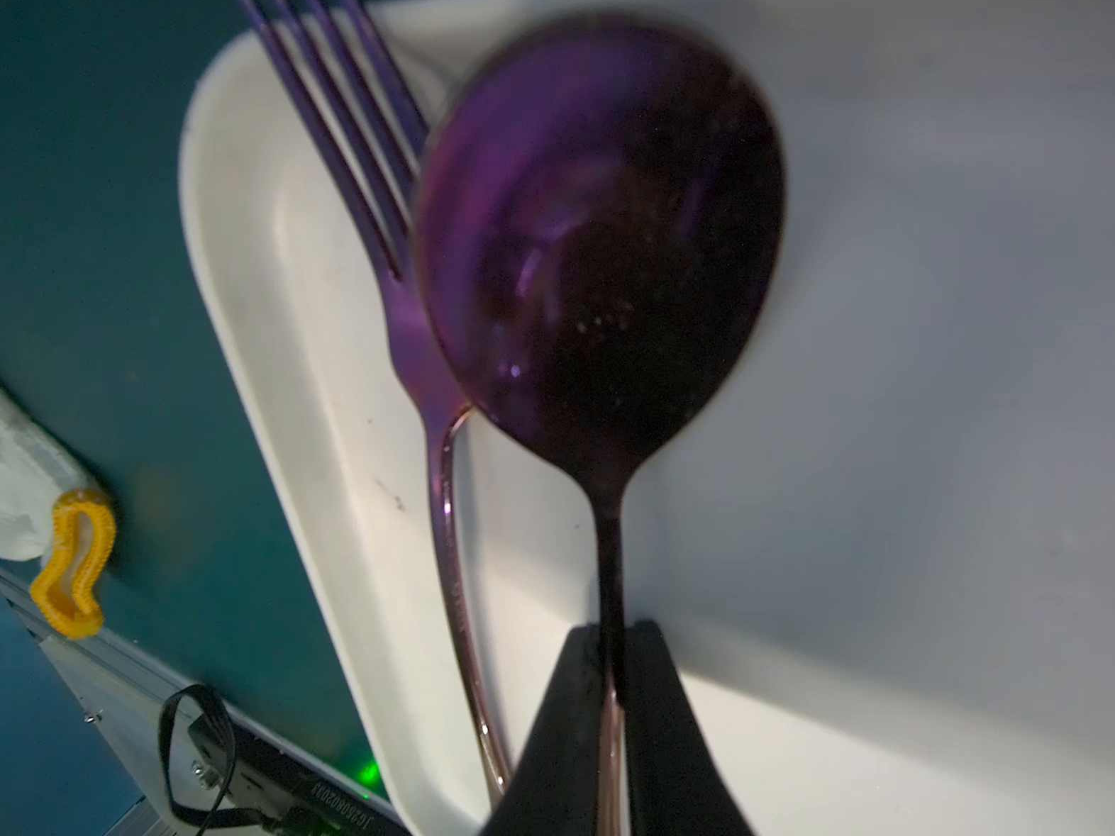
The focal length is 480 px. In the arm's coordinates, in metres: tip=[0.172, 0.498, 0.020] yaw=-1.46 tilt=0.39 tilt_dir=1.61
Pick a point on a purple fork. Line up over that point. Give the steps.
Purple fork: at (411, 331)
Spot straight below the gripper: (624, 676)
Error right in the picture ≈ -0.039 m
Error up in the picture ≈ 0.062 m
Picture right, in the arm's axes = (cos(yaw), sin(yaw)) = (cos(-1.46), sin(-1.46)) = (0.111, -0.994)
Picture up, in the arm's axes = (-sin(yaw), cos(yaw)) = (0.994, 0.111)
Move = error right × picture right + error up × picture up = -0.039 × (0.111, -0.994) + 0.062 × (0.994, 0.111) = (0.057, 0.046) m
New position = tip + move = (0.172, 0.498) + (0.057, 0.046) = (0.229, 0.544) m
Length of the move = √(0.057² + 0.046²) = 0.073 m
Lined up already (within 0.02 m)? 0.073 ≥ 0.02, so no
